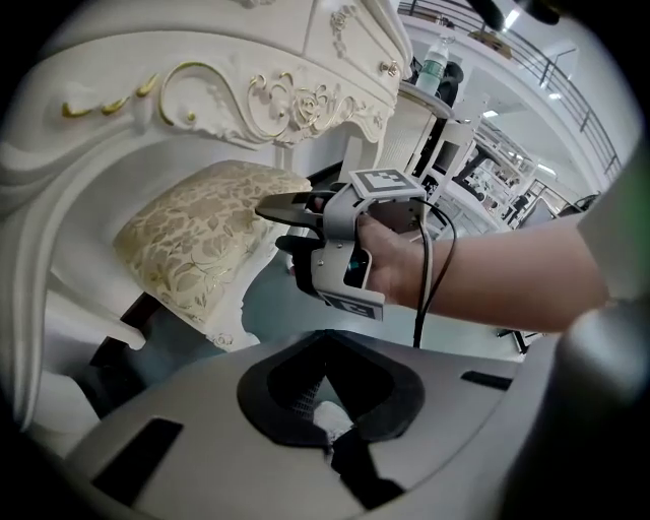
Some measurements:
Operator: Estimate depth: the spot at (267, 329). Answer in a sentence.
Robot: The spot at (267, 329) sits about 48.3 centimetres away.
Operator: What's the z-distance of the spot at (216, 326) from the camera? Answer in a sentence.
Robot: The depth is 13.9 centimetres.
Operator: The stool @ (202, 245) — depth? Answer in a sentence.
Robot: I'd say 15.0 centimetres.
